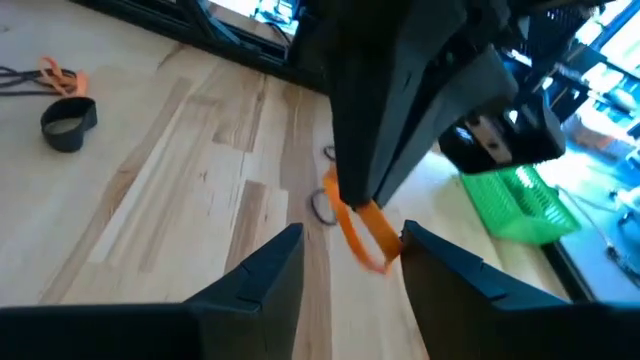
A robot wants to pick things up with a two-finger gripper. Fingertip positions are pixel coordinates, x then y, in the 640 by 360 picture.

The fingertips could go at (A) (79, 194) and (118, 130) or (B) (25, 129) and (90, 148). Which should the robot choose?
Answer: B

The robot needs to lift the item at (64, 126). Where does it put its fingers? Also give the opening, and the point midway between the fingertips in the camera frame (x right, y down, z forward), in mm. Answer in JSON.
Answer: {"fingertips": [[32, 120], [102, 135]], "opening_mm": 50, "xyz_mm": [-215, -43, 269]}

